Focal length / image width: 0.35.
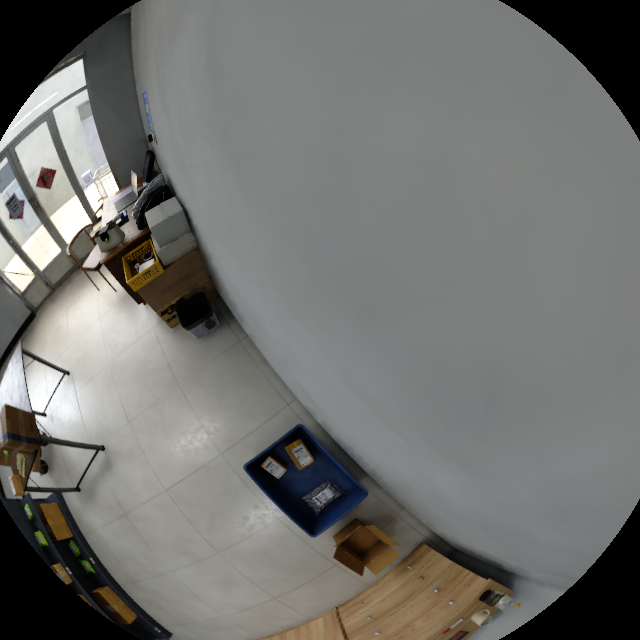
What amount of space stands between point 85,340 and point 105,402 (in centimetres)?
78.3

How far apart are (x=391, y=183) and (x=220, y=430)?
1.613 metres

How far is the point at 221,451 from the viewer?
1.216 meters

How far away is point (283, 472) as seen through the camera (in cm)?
114.8

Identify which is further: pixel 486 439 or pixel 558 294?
pixel 486 439

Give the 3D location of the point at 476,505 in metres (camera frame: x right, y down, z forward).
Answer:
(0.377, 0.447, 0.299)

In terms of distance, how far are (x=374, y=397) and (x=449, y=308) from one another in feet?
0.950

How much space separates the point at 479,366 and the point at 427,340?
0.207 feet

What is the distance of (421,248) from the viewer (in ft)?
0.529

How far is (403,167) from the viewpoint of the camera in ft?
0.419

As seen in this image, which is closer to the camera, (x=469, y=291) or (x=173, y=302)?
(x=469, y=291)

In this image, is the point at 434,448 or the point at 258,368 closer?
the point at 434,448

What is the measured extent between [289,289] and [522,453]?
0.476 metres

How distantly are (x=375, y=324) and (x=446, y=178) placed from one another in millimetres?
194

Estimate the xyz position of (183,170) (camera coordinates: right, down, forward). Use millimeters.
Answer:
(-550, -602, 626)

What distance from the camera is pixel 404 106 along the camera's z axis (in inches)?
3.59

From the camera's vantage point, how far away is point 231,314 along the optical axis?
1.705 meters

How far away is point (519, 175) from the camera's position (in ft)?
0.226

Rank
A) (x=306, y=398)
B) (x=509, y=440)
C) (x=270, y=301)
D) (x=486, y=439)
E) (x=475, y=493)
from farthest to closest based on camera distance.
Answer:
(x=306, y=398) → (x=270, y=301) → (x=475, y=493) → (x=486, y=439) → (x=509, y=440)

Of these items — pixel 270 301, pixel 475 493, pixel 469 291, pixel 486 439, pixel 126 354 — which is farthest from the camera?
pixel 126 354

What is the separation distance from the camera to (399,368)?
285 mm

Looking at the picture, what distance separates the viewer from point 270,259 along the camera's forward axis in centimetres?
42.6

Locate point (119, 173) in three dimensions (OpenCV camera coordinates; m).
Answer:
(-2.366, -1.729, 1.406)
